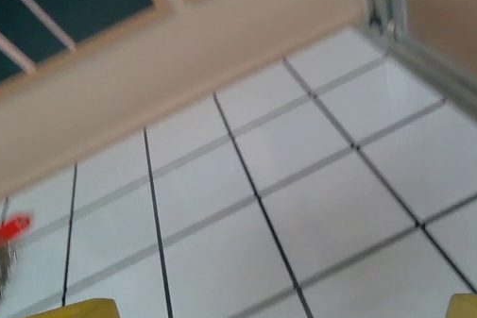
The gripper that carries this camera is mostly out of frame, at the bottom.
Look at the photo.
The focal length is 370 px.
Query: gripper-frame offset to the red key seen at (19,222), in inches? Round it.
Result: 12 in left, 6 in down and 11 in forward.
